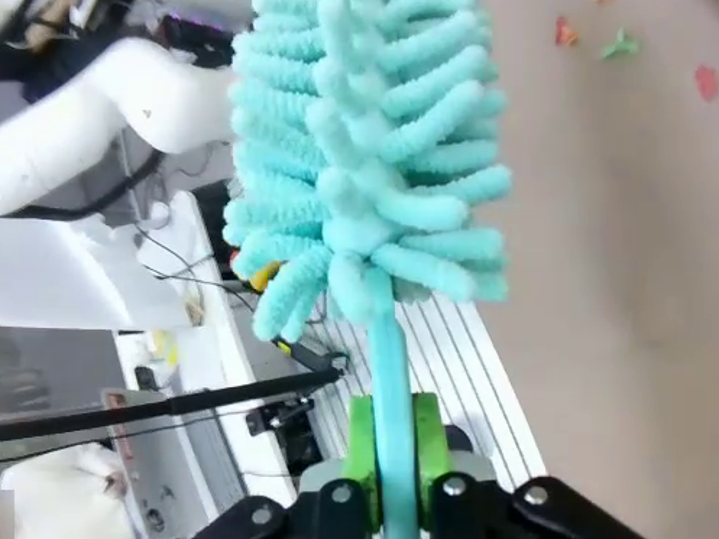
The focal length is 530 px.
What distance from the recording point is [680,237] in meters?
0.400

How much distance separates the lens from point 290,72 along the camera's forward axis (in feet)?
0.433

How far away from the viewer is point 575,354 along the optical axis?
0.475m

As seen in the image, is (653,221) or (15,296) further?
(15,296)

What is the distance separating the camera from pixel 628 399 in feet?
1.429

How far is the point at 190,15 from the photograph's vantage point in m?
1.875

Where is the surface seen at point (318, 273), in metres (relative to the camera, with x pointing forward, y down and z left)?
(0.130, 0.001, 0.010)

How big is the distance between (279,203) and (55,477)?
6.084 feet

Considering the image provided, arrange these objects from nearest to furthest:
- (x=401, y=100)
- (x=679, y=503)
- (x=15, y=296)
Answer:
1. (x=401, y=100)
2. (x=679, y=503)
3. (x=15, y=296)

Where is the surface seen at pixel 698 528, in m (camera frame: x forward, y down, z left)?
(0.375, 0.235, -0.320)

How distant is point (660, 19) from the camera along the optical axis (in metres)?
0.391

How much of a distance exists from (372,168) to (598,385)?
0.423 meters

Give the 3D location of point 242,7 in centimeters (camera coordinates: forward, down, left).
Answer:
(186.2, -103.3, 44.6)

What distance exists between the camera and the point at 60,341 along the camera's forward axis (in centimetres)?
265.8

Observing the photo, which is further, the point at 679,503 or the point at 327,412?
the point at 327,412

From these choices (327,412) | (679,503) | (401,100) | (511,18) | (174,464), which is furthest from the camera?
(174,464)

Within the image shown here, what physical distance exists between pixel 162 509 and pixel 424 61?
3.702ft

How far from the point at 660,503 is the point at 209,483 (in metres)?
0.936

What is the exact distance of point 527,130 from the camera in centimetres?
50.1

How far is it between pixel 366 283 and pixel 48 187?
624 mm

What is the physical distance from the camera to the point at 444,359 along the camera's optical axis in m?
0.687

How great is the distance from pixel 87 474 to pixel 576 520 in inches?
74.55
